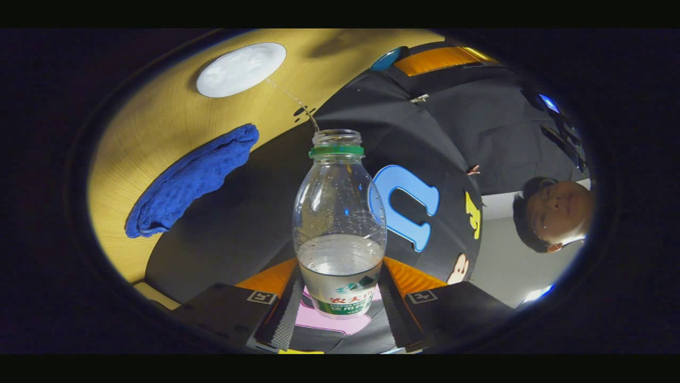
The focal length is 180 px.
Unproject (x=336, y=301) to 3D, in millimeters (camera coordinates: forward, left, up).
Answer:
(113, 0, -79)

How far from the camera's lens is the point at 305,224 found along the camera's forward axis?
0.354 feet

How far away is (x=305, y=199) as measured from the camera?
0.11 meters

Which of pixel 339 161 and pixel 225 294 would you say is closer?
pixel 225 294

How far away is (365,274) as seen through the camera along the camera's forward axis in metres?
0.11

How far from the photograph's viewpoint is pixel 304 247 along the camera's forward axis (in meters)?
0.11

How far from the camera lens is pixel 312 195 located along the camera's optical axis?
0.11 metres

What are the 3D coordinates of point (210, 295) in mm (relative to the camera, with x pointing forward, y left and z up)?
(65, 69, -54)

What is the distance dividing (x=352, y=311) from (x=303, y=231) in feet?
0.29

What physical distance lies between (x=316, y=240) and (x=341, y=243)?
16mm

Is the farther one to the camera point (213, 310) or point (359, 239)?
point (359, 239)

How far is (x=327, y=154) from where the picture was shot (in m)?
0.10

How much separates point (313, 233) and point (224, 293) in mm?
70

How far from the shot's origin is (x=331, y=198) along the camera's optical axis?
0.341ft

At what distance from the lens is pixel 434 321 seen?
51 mm

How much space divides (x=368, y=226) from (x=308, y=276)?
5.9cm

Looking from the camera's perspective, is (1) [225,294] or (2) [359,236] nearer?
(1) [225,294]

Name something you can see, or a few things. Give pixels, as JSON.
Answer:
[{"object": "clear plastic water bottle", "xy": [340, 223]}]
